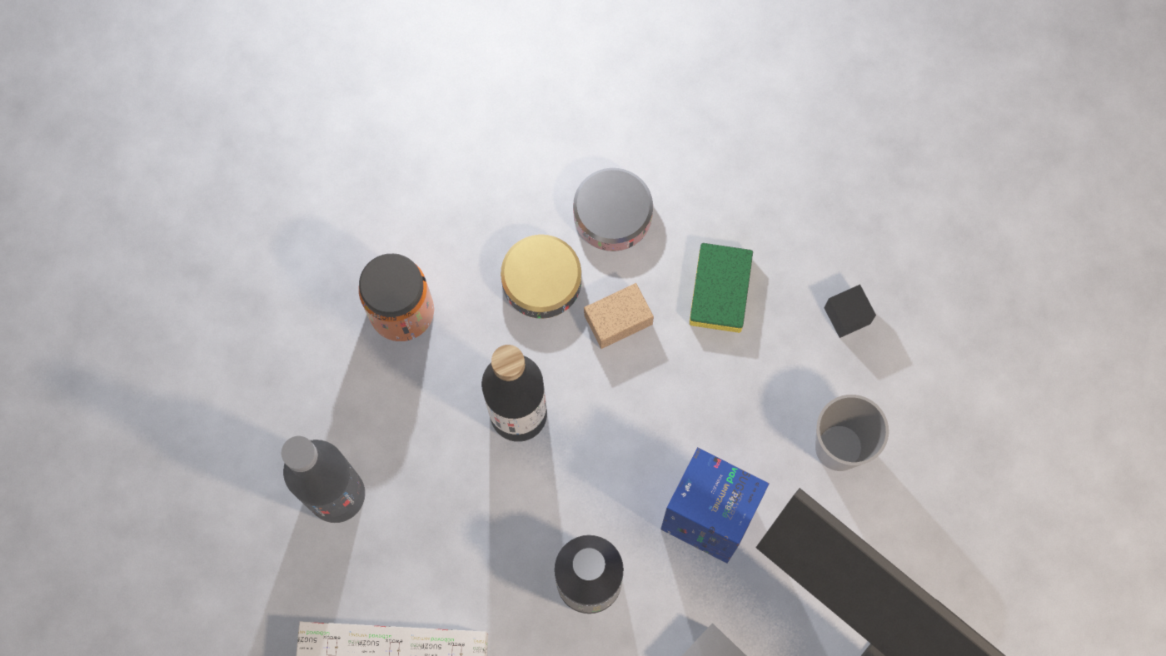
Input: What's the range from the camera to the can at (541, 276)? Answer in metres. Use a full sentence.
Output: The range from the camera to the can at (541, 276) is 1.74 metres.
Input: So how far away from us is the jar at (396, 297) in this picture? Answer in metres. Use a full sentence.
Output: The distance between the lens and the jar at (396, 297) is 1.66 metres.
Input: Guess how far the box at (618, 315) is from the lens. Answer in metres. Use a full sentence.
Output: In this image, the depth of the box at (618, 315) is roughly 1.73 metres.
